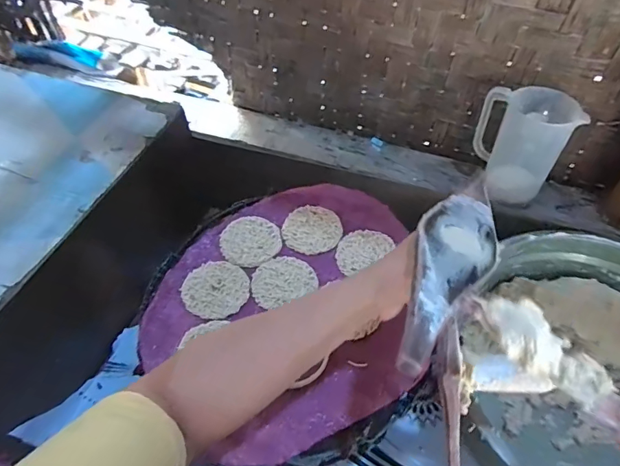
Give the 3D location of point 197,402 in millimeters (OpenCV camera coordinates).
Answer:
(-87, 131, 339)

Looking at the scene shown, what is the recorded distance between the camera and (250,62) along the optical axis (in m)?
0.92

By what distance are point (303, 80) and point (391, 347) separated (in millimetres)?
596

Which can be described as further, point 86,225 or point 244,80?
point 244,80

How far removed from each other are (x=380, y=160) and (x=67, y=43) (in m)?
0.81

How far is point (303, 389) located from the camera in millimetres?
471

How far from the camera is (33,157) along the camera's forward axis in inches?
27.42

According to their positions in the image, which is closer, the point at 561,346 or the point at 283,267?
the point at 561,346

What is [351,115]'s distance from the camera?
91.0 centimetres

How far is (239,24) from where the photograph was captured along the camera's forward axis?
864mm

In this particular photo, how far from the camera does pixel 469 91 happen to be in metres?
0.78

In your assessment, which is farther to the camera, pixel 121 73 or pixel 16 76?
pixel 121 73

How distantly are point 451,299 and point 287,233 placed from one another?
0.33m

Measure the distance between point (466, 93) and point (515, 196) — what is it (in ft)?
0.67

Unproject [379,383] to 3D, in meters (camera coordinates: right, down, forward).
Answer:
(0.076, 0.164, 0.468)

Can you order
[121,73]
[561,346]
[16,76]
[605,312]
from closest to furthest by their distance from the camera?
[561,346], [605,312], [16,76], [121,73]

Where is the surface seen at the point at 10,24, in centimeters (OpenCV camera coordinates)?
(-72.1, -50.2, 112.4)

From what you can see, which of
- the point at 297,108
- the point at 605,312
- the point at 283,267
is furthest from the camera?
the point at 297,108

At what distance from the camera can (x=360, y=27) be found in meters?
0.76

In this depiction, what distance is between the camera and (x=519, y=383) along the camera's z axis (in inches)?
14.67

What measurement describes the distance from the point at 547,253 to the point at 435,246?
0.43 m

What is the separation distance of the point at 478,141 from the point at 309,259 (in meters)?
0.42

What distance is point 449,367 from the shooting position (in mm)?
371
